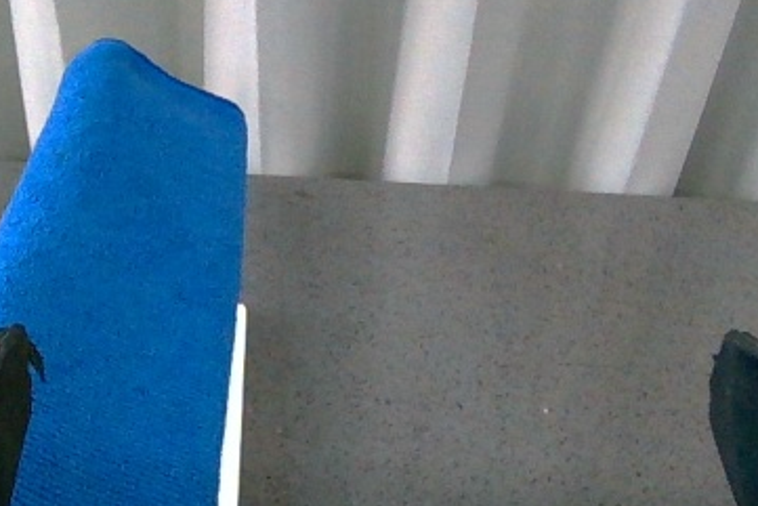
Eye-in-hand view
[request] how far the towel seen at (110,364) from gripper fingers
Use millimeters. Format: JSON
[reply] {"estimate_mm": 168}
